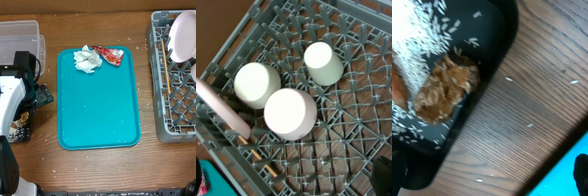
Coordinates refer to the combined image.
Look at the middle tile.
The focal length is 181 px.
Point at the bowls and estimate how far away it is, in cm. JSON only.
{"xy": [290, 112], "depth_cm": 37.0}
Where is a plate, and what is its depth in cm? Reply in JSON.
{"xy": [218, 108], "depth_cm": 32.5}
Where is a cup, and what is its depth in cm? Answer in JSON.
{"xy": [323, 63], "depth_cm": 34.7}
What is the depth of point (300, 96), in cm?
37.2
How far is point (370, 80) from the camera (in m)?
0.408
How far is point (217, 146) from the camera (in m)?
0.447
